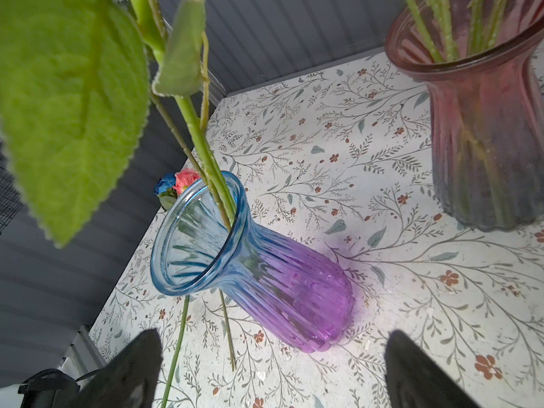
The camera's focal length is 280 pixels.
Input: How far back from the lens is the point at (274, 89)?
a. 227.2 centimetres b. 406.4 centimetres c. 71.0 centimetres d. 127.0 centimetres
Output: c
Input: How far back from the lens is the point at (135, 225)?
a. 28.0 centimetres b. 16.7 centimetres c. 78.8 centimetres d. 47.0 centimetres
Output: c
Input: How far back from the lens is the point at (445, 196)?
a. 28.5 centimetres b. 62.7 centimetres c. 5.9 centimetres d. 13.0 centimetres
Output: a
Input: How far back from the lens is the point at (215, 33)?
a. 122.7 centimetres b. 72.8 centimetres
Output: b
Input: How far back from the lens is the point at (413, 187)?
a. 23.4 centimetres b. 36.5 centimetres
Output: b
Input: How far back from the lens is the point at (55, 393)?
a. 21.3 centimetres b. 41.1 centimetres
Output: b
